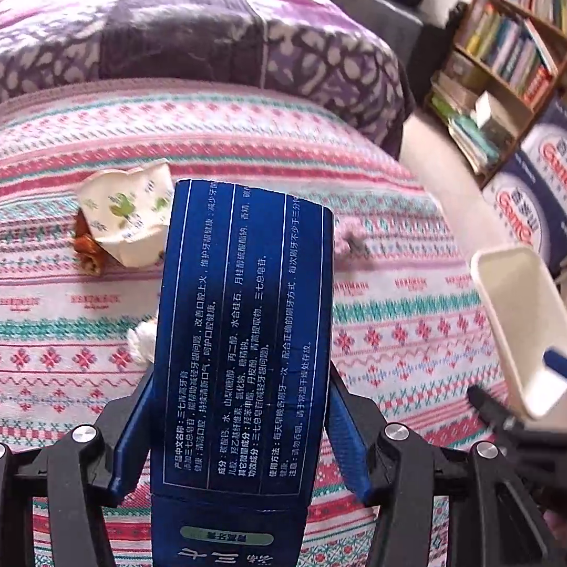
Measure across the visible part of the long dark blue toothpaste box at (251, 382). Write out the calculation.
Real span ≈ 5.6 cm
Endpoints: (153, 373), (327, 389)
Span in pixels = sqrt((327 - 153)^2 + (389 - 373)^2) = 175 px
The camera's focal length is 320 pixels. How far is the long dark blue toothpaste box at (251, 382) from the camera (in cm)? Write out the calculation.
Depth = focal length * real span / span in pixels = 320 * 5.6 / 175 = 10.2 cm
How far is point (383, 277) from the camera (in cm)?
29.7
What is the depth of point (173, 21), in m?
0.384
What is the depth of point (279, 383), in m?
0.098
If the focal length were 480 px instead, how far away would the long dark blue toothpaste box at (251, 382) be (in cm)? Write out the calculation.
Depth = focal length * real span / span in pixels = 480 * 5.6 / 175 = 15.4 cm
